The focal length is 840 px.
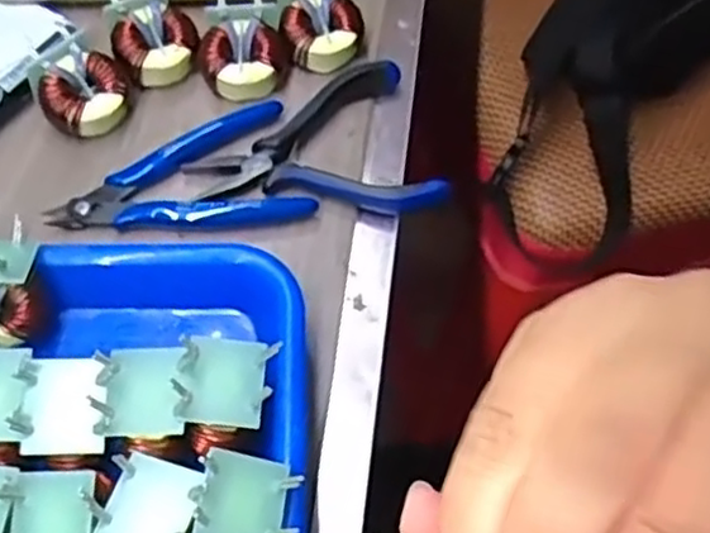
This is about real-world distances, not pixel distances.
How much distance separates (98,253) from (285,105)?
13.9 cm

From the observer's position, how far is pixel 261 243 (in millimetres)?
391

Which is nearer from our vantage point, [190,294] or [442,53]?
[190,294]

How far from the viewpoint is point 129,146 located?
0.417 meters

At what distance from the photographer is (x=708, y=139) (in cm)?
70.3

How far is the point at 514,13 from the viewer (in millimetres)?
756

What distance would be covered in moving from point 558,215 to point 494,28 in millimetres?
188

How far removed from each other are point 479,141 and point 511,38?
0.090 metres

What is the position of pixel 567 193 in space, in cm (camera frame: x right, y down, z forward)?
(16.4, -5.6, 67.3)

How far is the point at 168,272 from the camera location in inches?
13.84

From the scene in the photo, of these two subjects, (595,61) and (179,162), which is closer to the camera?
(179,162)

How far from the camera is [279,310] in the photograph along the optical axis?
340mm

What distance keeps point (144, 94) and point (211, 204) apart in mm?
82

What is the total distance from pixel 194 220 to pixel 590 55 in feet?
1.154

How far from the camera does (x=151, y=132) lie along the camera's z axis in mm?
421

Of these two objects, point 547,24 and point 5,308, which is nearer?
point 5,308

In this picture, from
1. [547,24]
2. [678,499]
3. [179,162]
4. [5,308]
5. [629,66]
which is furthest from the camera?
[547,24]

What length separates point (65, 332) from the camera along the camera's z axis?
1.161 ft

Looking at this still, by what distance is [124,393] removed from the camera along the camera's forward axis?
301 millimetres

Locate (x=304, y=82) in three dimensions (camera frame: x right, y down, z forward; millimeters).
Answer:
(-27, -94, 444)

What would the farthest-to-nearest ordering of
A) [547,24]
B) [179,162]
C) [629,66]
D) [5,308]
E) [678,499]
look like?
1. [547,24]
2. [629,66]
3. [179,162]
4. [5,308]
5. [678,499]

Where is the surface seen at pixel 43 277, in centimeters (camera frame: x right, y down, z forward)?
(-13.0, 0.5, 34.6)

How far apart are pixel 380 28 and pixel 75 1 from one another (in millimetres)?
161
